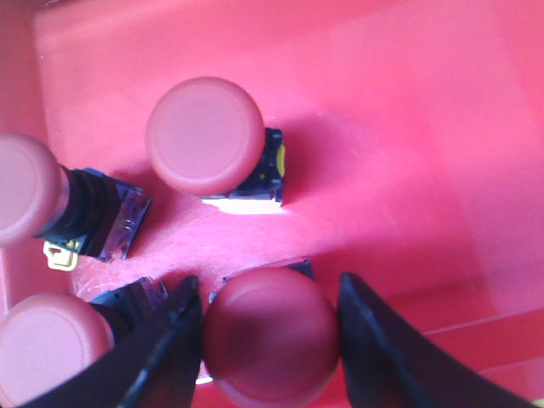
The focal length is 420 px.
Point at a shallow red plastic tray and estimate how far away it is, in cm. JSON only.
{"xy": [406, 104], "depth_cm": 20.6}
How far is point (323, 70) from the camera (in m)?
0.215
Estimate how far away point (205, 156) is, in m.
0.133
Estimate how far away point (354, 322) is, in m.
0.093
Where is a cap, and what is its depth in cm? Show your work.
Position in the image: (205, 125)
Edge pixels: (205, 77), (205, 195)
Span in the image = 195 - 77 = 118 px
Actual span ≈ 3.8 cm
Distance = focal length × actual span / span in the image = 420 × 3.8 / 118 = 13.5 cm
